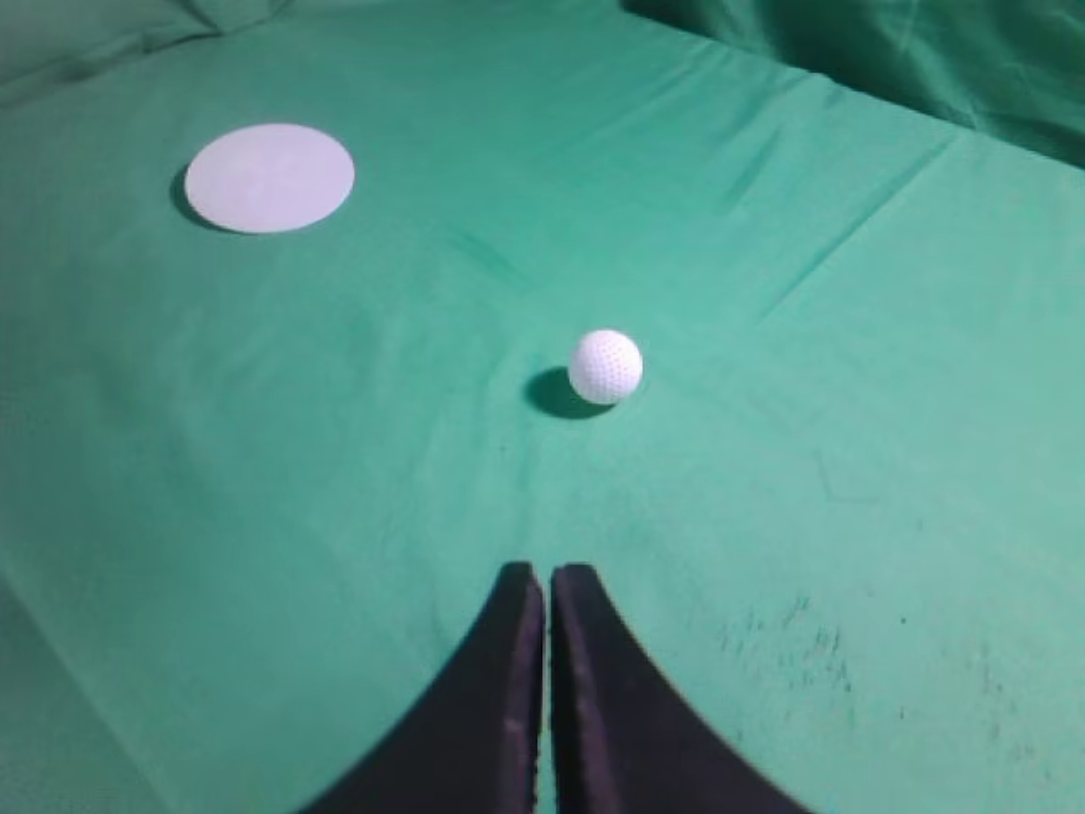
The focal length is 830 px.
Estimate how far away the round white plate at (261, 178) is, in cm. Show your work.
Physical span ≈ 13.0 cm
Edge pixels: (185, 178), (353, 178)
Apparent span = 353 − 185 = 168 px
Depth = focal length × physical span ÷ apparent span = 830 × 13.0 ÷ 168 = 64.2 cm
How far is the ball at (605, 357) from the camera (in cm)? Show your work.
Physical span ≈ 4.0 cm
Edge pixels: (605, 329), (605, 404)
Apparent span = 404 − 329 = 75 px
Depth = focal length × physical span ÷ apparent span = 830 × 4.0 ÷ 75 = 44.3 cm
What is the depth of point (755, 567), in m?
0.392
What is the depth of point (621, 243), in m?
0.570
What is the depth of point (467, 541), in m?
0.406
